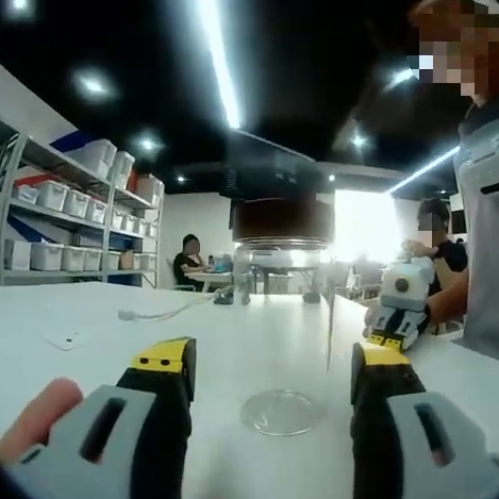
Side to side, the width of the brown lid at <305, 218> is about 2.4 cm.
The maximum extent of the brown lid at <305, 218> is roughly 7.0 cm.
